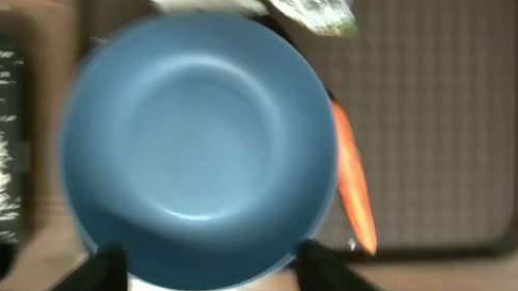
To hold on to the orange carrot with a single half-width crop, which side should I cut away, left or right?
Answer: Left
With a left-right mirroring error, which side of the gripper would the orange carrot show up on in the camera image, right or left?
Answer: Left
